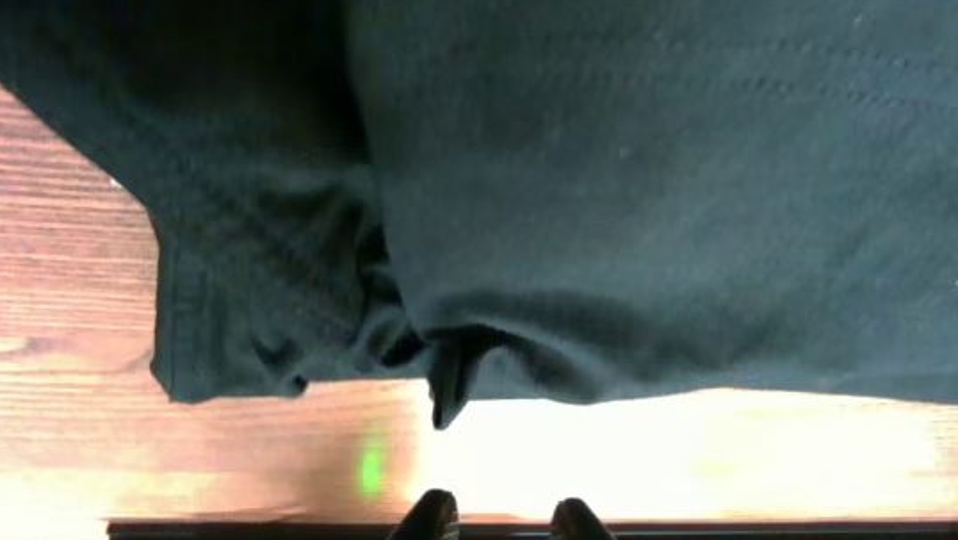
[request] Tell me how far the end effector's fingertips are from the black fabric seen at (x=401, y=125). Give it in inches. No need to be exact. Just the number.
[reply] 3
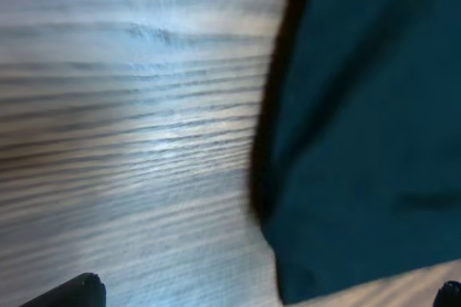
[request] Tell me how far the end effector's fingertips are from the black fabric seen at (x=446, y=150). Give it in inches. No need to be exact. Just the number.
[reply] 7
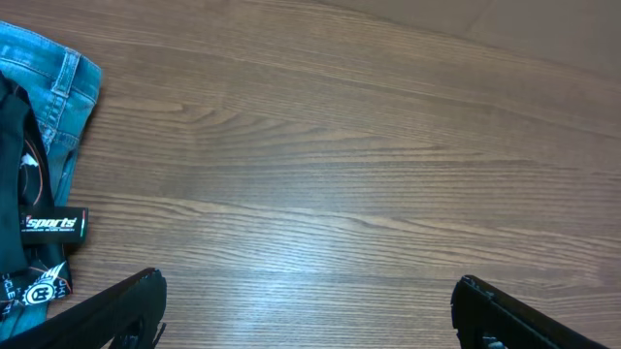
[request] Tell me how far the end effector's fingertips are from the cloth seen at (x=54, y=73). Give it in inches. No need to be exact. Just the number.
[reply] 13
